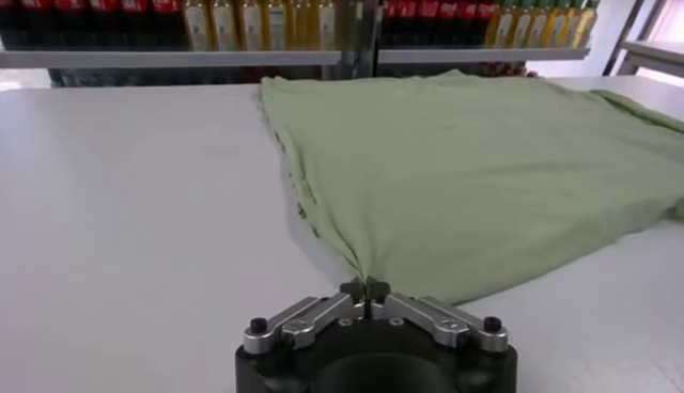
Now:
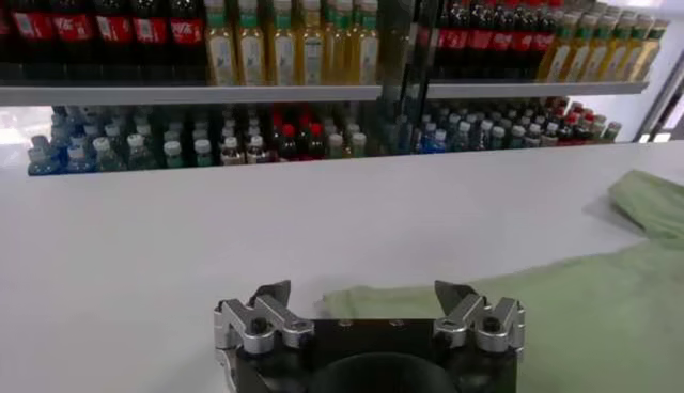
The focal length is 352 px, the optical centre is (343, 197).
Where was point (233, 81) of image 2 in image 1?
[208, 47]
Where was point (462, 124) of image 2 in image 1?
hidden
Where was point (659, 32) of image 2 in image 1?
[595, 2]
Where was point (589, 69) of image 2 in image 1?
[532, 36]
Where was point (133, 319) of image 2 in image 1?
[111, 151]
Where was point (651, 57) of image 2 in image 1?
[590, 25]
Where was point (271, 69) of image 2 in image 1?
[242, 36]
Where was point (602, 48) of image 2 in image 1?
[542, 16]
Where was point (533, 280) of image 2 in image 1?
[390, 140]
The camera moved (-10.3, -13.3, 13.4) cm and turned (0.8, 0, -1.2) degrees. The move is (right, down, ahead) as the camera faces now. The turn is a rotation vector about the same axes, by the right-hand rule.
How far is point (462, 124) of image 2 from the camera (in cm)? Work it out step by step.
Same point in image 1: hidden, so can't triangulate
Depth ≈ 110.5 cm
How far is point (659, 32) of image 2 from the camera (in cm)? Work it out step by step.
Same point in image 1: (595, 2)
Lens distortion: small
With the camera's turn undone = (595, 2) rotated by (-0.8, 0, 1.2) degrees = (597, 14)
Shift in x = 597 - 659 = -62 px
Pixels from centre = 597 - 343 = 254 px
Depth = (focal length * move right - pixels from centre * move ahead) / shift = (352 * (-10.3) - 254 * 13.4) / (-62) = (-3625.6 - 3403.6) / (-62) = -7029.2 / (-62) = 113.4 cm
